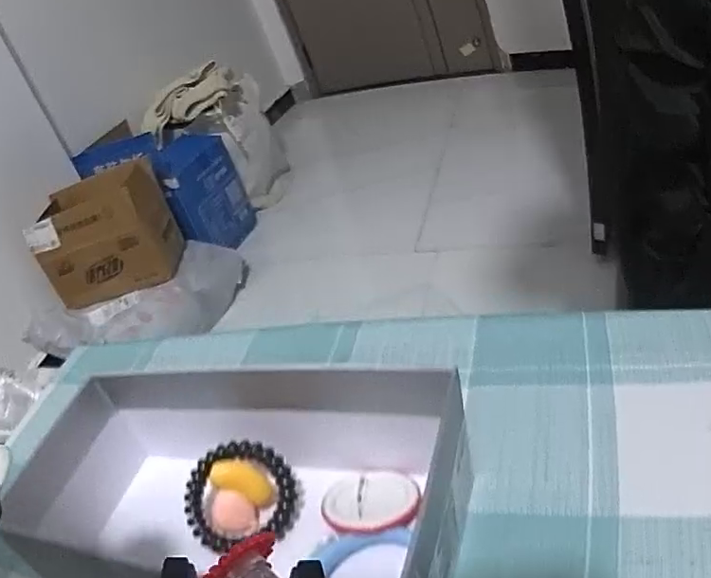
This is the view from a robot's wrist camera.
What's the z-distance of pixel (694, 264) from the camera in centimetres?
40.2
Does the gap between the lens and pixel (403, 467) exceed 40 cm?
No
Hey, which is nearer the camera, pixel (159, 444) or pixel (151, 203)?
pixel (159, 444)
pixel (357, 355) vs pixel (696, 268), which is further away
pixel (696, 268)
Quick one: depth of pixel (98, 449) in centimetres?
26.4
